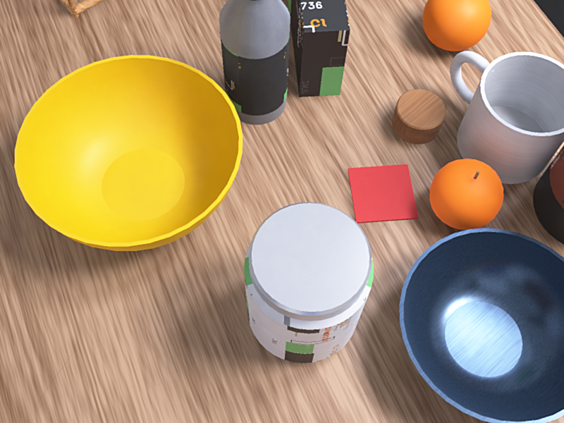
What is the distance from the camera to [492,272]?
544 millimetres

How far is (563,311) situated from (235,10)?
1.132ft

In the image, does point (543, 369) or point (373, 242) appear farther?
point (373, 242)

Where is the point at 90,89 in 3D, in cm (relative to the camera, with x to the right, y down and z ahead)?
(-16.6, -10.5, 57.9)

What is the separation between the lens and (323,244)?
44.6 cm

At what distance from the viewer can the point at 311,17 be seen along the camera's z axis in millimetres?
566

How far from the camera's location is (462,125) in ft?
1.989

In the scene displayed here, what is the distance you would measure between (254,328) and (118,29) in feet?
1.149

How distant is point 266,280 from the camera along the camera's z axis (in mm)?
433

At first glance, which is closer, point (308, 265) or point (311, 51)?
point (308, 265)

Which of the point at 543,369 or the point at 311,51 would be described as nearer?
the point at 543,369

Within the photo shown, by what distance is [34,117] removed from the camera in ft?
1.792

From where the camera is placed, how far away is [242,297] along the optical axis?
0.546 meters

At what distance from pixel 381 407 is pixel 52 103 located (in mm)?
363

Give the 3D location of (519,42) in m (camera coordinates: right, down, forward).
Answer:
(0.240, -0.171, 0.676)

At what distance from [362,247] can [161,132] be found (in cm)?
24.9

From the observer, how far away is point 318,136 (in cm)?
62.0
